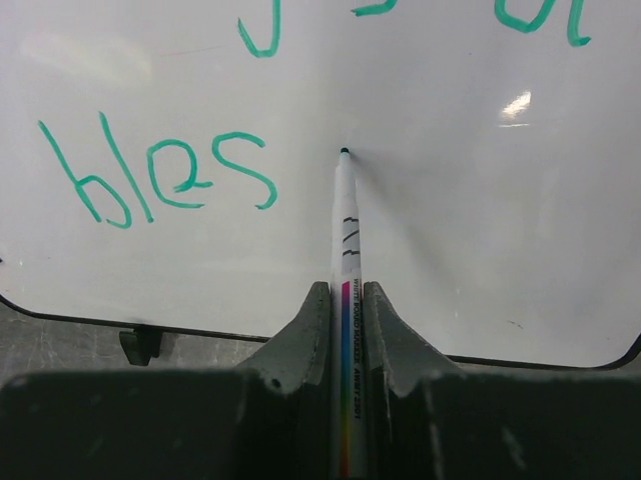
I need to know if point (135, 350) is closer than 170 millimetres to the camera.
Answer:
No
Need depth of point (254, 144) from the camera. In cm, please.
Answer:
19.1 centimetres
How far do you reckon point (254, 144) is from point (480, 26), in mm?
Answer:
101 millimetres
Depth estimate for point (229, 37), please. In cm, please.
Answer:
16.1 centimetres
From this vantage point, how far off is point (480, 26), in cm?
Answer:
14.0 centimetres
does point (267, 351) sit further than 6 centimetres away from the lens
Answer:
Yes
